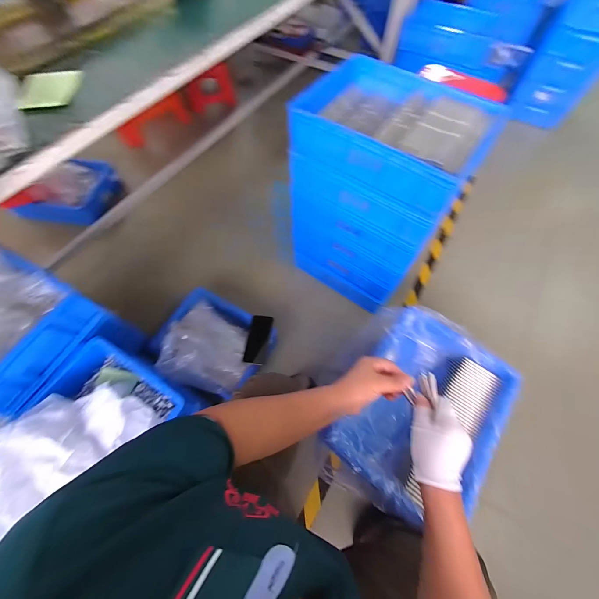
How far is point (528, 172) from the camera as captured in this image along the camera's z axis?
1.521 m

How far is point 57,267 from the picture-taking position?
3.296 feet

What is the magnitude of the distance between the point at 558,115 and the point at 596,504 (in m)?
1.707

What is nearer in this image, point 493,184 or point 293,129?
point 293,129

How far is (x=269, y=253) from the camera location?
106.4 cm

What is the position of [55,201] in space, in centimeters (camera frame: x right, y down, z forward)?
(-104.3, -42.2, 113.0)

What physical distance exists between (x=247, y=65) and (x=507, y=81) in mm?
1406

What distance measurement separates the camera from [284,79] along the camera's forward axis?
5.099ft

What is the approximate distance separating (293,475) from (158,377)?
487 mm

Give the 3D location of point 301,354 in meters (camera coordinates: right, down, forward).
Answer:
(0.007, 0.184, 0.889)

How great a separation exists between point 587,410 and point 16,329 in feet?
6.449

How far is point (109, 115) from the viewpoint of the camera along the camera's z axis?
374 mm

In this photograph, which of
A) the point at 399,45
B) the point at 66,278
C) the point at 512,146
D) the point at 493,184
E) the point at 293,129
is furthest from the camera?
the point at 493,184

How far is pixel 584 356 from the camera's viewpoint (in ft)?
3.661

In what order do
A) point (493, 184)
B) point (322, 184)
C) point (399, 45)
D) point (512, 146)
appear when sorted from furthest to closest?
point (493, 184)
point (512, 146)
point (399, 45)
point (322, 184)

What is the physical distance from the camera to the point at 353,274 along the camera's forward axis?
906 millimetres

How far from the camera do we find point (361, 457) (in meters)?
0.633

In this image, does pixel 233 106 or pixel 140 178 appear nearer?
pixel 140 178

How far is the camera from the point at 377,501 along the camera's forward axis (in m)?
0.539

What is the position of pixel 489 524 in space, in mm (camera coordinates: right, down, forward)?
(759, 897, 1053)

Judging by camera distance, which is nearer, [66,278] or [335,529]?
[335,529]

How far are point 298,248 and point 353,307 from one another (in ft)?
0.983

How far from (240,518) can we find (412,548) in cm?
35.1
